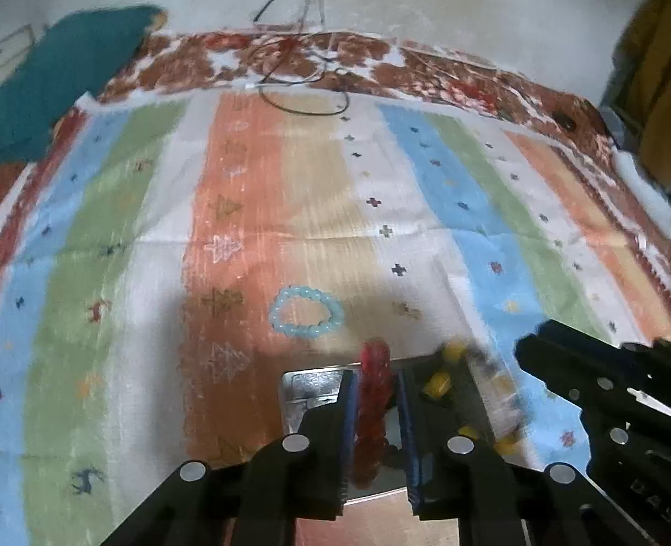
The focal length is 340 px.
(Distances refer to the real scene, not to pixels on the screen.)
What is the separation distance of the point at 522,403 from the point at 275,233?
318 mm

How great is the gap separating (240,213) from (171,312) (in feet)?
0.483

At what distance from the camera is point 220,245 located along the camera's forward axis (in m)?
0.344

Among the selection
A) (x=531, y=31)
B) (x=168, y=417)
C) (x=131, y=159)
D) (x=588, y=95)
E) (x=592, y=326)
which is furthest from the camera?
(x=588, y=95)

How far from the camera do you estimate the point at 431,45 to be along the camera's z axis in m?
0.843

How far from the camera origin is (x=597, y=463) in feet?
0.219

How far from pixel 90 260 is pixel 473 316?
43.3cm

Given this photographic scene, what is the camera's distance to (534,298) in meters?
0.374

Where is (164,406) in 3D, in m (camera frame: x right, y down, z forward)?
(-0.141, 0.102, 0.228)

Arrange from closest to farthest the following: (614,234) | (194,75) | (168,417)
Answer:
(168,417) → (614,234) → (194,75)

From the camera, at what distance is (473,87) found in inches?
31.46

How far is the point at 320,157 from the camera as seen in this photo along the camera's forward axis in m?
0.477

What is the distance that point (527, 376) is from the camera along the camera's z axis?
29.7 centimetres

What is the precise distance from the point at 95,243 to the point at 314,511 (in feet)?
1.290

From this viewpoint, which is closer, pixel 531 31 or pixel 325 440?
pixel 325 440

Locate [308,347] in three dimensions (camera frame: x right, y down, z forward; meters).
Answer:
(-0.024, 0.065, 0.291)

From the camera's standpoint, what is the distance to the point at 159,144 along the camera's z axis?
0.447 m

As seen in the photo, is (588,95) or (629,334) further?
(588,95)

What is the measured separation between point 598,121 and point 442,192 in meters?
0.970

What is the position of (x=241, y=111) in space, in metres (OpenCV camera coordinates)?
(-0.172, -0.285, 0.529)

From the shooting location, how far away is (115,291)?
0.941 ft

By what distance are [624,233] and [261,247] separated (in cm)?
78.1

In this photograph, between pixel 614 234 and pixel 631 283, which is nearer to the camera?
pixel 631 283
